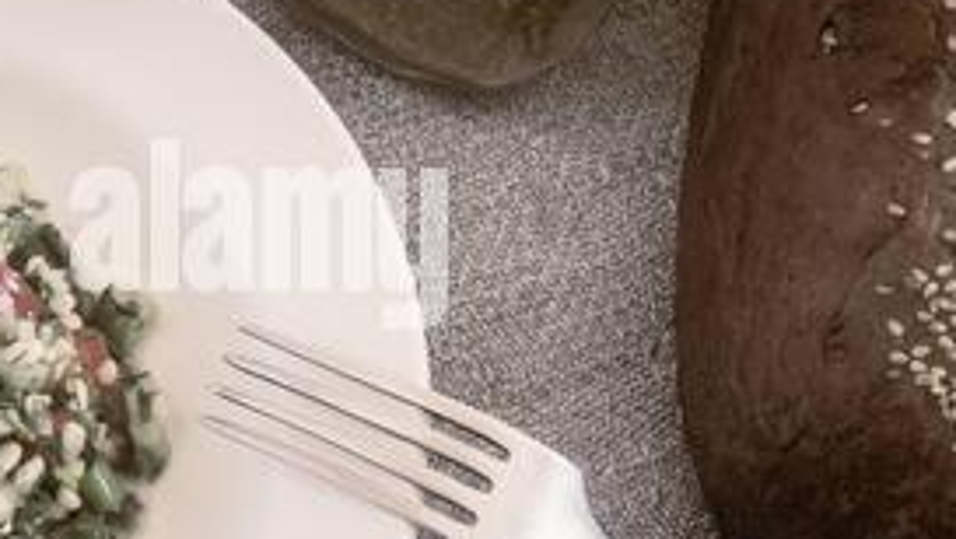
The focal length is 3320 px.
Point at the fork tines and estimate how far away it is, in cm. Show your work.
Location: (362, 432)
Endpoints: (218, 386), (495, 488)
Size in the image = √((495 − 218)² + (488 − 386)²) = 295 px
True size ≈ 5.3 cm
Distance = focal length × true size ÷ size in the image = 3320 × 5.3 ÷ 295 = 59.6 cm
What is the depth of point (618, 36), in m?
0.67
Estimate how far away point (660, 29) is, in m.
0.67
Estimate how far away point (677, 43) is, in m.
0.67
